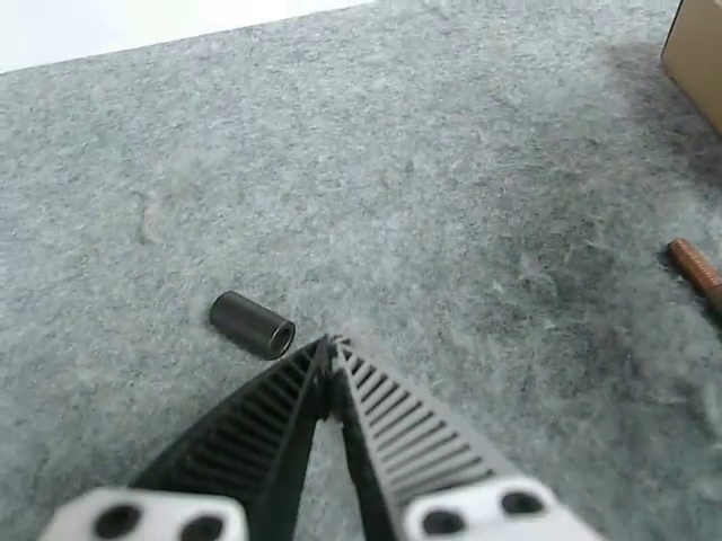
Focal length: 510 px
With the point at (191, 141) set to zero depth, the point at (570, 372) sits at -0.13 m.
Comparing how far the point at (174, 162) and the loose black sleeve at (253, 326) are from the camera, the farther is the point at (174, 162).
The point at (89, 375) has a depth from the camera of 0.22 m.
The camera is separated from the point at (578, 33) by 0.34 m.
